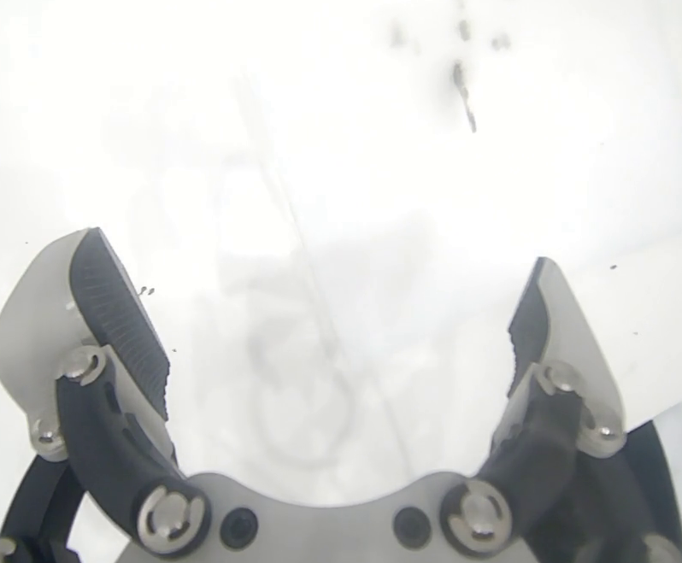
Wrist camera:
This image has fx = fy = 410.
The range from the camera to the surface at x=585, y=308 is 213 mm.
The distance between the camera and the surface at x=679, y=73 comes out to 193 mm.
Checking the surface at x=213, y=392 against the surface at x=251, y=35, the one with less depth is the surface at x=251, y=35.
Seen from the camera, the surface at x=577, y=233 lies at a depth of 203 mm.
